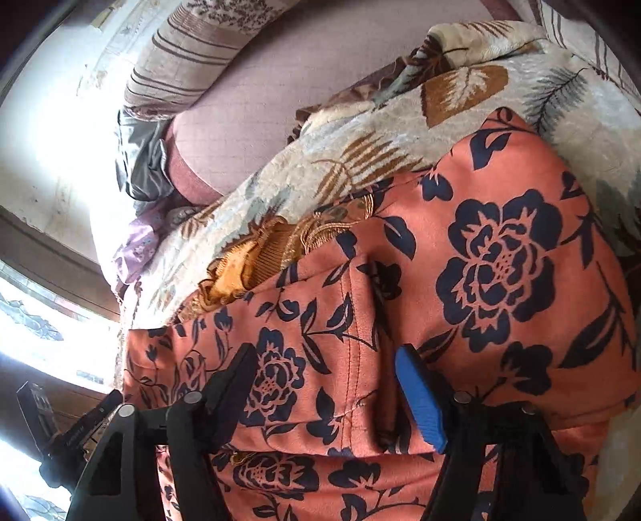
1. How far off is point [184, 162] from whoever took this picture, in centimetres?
About 38.3 centimetres
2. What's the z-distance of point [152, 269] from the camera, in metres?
About 0.486 metres
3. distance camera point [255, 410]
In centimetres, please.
About 14.8 centimetres
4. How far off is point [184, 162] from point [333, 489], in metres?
About 0.527 metres
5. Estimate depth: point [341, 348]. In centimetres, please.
About 13.2 centimetres
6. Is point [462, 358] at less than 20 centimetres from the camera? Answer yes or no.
Yes
